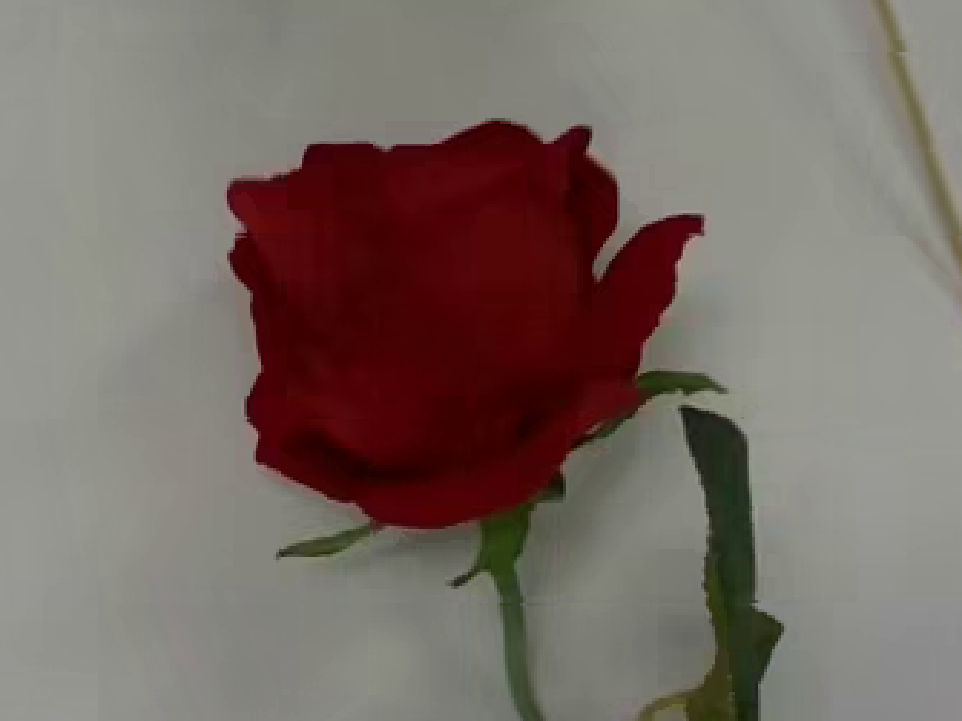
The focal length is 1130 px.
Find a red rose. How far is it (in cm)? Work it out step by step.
Pixel: (460, 328)
Edge pixels: (454, 136), (496, 510)
Span in pixels = √((496 - 454)² + (510 - 136)²) = 376 px
True span ≈ 6.5 cm
Distance = focal length × true span / span in pixels = 1130 × 6.5 / 376 = 19.5 cm
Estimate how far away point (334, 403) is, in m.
0.20
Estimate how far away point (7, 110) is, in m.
0.24
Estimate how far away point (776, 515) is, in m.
0.26
